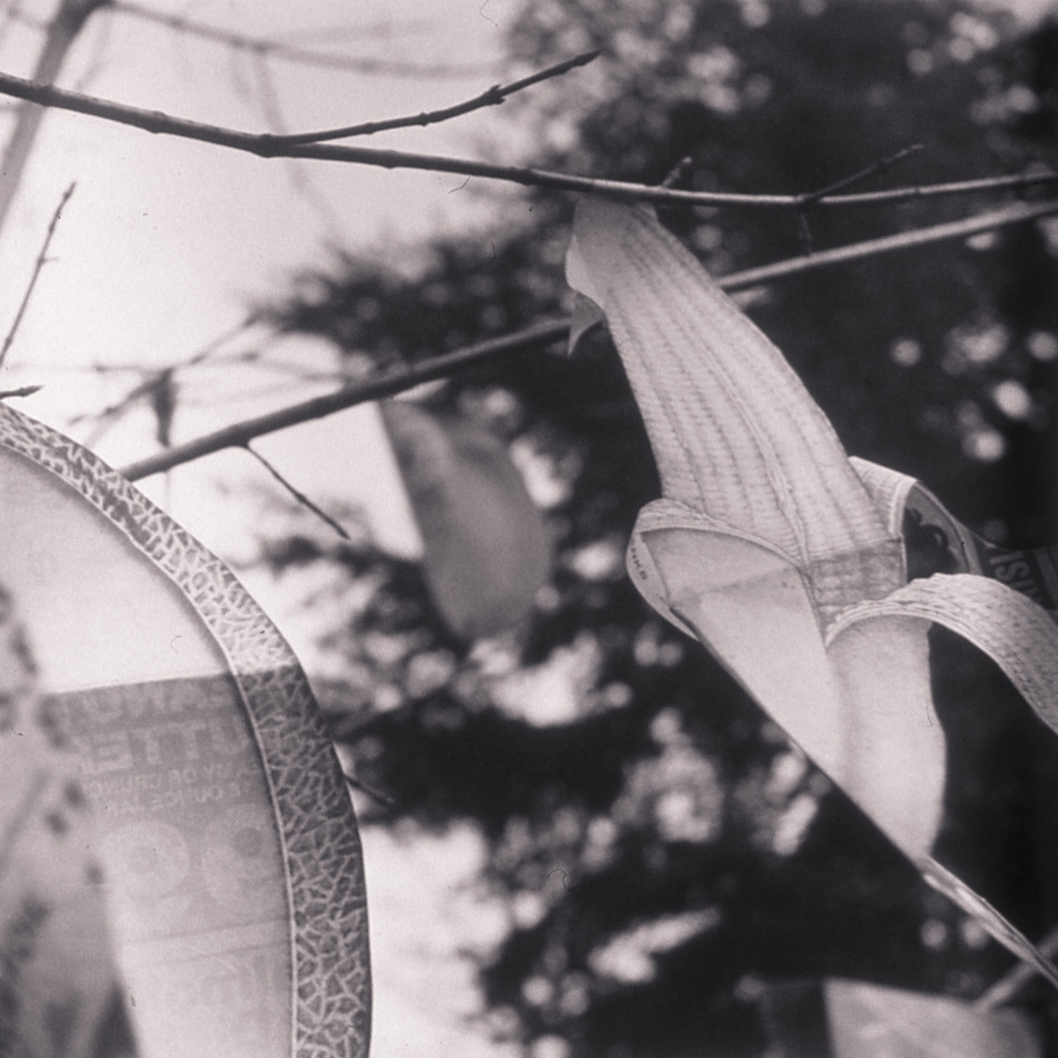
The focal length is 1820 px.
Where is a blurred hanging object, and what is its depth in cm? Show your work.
Position in the image: (470, 520)
Endpoints: (417, 405), (510, 628)
Apparent size = √((510 - 417)² + (628 - 405)²) = 242 px
Actual size ≈ 13.0 cm
Depth = focal length × actual size / apparent size = 1820 × 13.0 / 242 = 97.8 cm
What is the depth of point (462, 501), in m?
0.978
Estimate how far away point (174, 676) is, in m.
0.613
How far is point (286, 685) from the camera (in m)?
0.620
